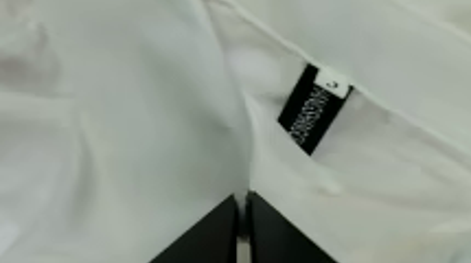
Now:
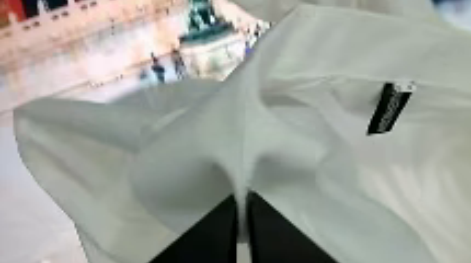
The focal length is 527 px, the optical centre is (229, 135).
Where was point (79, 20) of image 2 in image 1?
out of view
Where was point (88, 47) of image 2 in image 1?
out of view
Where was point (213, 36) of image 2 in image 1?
out of view
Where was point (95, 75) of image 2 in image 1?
out of view
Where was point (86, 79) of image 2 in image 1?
out of view
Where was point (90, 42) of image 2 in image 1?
out of view
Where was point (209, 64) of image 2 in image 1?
out of view
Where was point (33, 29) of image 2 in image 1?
out of view
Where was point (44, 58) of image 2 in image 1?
out of view
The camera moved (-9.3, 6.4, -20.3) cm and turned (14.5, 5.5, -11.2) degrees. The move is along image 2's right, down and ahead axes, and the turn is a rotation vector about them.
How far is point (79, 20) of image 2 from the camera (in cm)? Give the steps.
In image 1: out of view, so can't triangulate
Depth by eye ≈ 39.2 cm
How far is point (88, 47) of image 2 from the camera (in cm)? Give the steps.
In image 1: out of view, so can't triangulate
Depth by eye ≈ 39.5 cm
